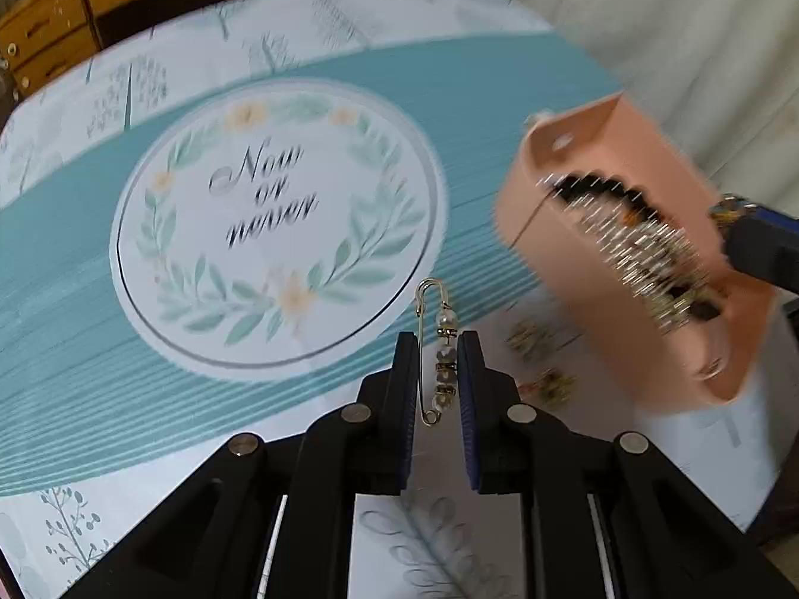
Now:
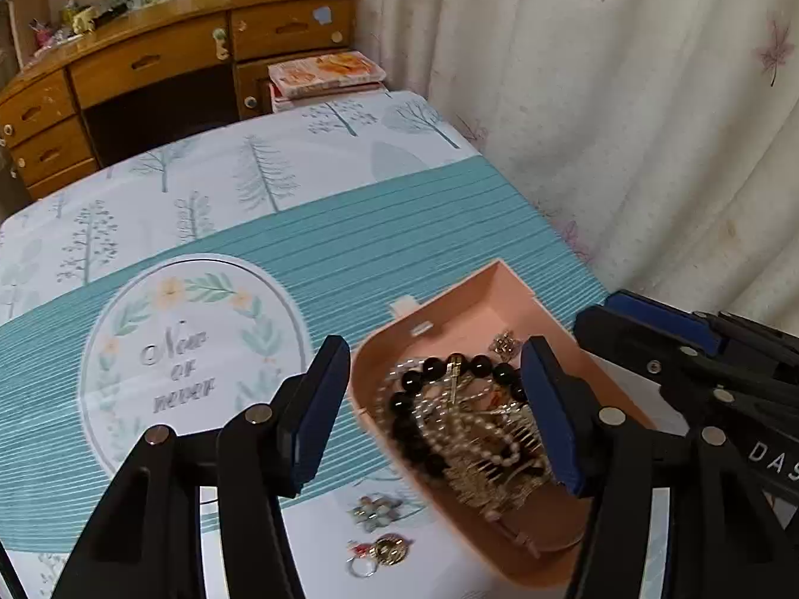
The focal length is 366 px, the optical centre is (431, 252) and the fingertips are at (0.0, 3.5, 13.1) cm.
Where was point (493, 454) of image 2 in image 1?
[648, 267]
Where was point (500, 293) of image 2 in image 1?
[616, 128]
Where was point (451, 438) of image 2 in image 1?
[611, 247]
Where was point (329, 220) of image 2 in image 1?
[427, 57]
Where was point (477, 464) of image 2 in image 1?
[640, 272]
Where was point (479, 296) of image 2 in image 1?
[597, 130]
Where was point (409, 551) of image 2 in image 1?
[575, 386]
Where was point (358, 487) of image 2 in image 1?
[512, 311]
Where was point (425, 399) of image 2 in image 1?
[579, 209]
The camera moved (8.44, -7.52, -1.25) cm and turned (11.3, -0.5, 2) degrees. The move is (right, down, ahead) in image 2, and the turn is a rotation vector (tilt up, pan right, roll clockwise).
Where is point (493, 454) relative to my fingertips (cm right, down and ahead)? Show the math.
Match in image 1: (648, 267)
Lens distortion: too large to triangulate
Estimated depth ≈ 17.4 cm
Right of the camera ≈ 3.4 cm
Down from the camera ≈ 10.9 cm
From the fingertips = (right, down, depth) - fingertips = (3.4, 10.9, 17.4) - (0.0, 3.5, 13.1) = (3.4, 7.4, 4.3) cm
Would closing now pinch that exact spot? no
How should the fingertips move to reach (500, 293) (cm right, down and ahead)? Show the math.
Match in image 1: (616, 128)
Lens distortion: too large to triangulate
Estimated depth ≈ 25.1 cm
Right of the camera = (x - centre x) * depth / focal length = (500 - 431) * 25.1 / 366 = 4.7 cm
Down from the camera = (y - centre y) * depth / focal length = (293 - 252) * 25.1 / 366 = 2.8 cm
From the fingertips = (right, down, depth) - fingertips = (4.7, 2.8, 25.1) - (0.0, 3.5, 13.1) = (4.7, -0.7, 12.0) cm
Would closing now pinch that exact spot? no
